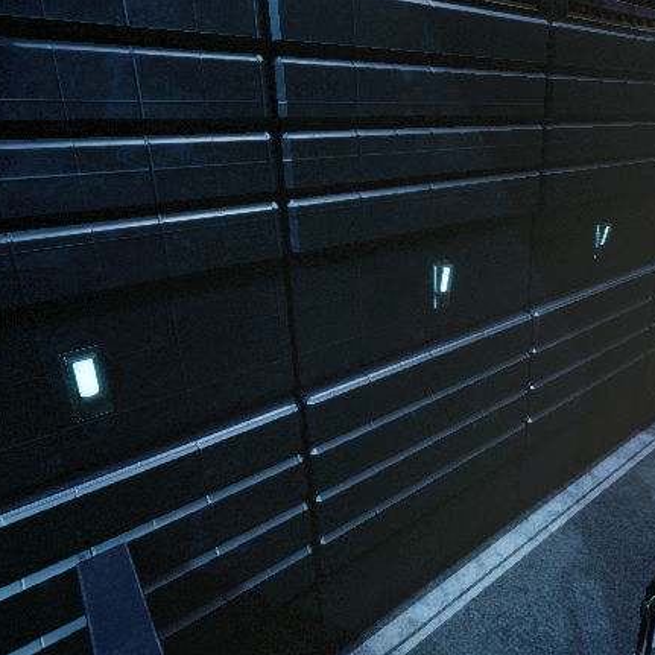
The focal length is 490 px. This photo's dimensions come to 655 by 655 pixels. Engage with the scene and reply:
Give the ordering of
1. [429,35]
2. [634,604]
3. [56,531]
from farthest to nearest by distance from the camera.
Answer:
[634,604]
[429,35]
[56,531]

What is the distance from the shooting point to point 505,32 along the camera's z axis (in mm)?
8001

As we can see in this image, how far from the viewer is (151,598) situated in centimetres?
748

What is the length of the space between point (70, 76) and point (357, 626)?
10819 mm

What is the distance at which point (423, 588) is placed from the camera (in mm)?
11505

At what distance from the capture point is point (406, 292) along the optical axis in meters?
8.74

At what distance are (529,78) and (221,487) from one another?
9.01m

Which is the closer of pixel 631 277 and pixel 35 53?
pixel 35 53

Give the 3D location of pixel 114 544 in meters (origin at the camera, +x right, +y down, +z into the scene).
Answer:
(-2.75, 2.83, 6.98)

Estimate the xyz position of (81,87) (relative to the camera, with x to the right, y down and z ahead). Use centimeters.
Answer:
(-257, -256, 523)

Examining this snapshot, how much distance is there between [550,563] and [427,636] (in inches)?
140

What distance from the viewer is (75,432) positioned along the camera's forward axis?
648cm

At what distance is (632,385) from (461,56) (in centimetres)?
1240

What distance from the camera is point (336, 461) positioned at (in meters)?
8.66

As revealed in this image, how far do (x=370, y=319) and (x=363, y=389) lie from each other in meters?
1.22

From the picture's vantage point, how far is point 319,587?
9.63 m

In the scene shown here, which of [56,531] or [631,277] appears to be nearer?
[56,531]

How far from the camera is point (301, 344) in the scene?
786 centimetres

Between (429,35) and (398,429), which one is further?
(398,429)

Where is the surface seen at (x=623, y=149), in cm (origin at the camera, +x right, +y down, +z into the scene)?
(727, -436, 1093)

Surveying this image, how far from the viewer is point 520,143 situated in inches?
353

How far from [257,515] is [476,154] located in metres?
7.20

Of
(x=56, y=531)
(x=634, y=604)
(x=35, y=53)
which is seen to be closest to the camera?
(x=35, y=53)
